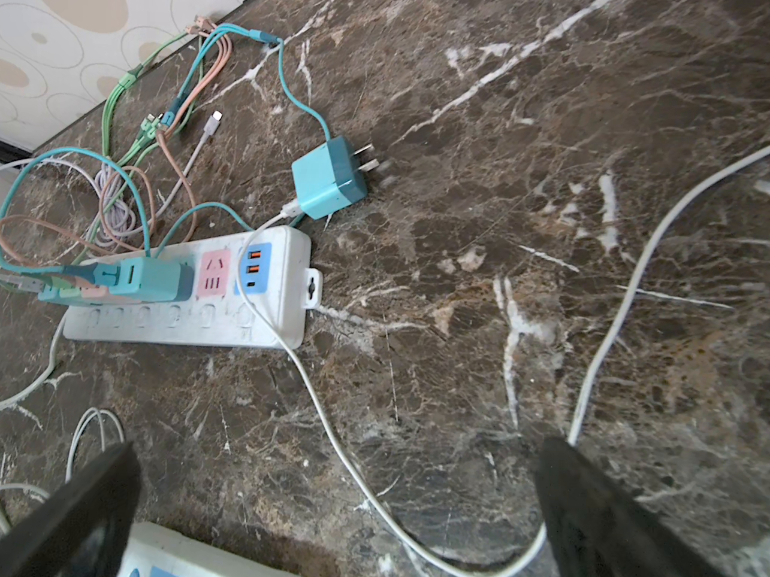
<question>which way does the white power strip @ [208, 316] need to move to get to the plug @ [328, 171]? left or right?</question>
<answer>Right.</answer>
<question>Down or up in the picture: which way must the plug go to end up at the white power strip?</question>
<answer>Down.</answer>
